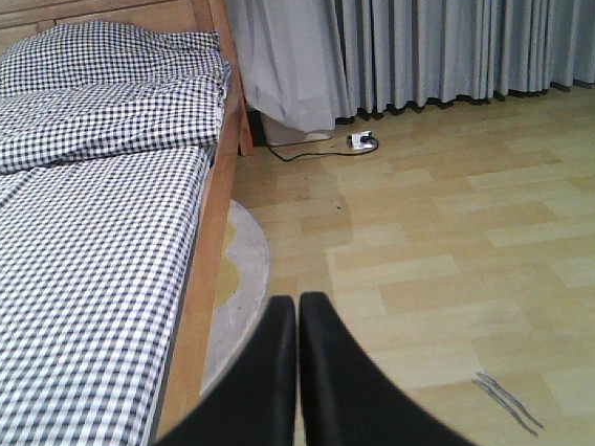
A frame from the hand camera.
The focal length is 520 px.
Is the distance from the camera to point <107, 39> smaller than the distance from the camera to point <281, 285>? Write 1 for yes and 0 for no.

0

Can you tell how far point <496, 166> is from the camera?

Roughly 2.1 m

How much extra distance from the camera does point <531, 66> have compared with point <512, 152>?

Roughly 0.4 m

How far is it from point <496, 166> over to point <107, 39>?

Roughly 1.6 m

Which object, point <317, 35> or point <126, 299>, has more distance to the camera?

Point <317, 35>

